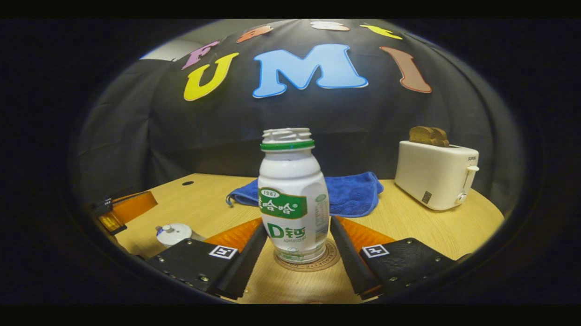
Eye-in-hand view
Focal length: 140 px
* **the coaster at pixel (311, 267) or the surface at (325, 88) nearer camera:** coaster at pixel (311, 267)
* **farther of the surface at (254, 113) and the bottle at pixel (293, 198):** surface at (254, 113)
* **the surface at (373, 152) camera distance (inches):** 15
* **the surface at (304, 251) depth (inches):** 4
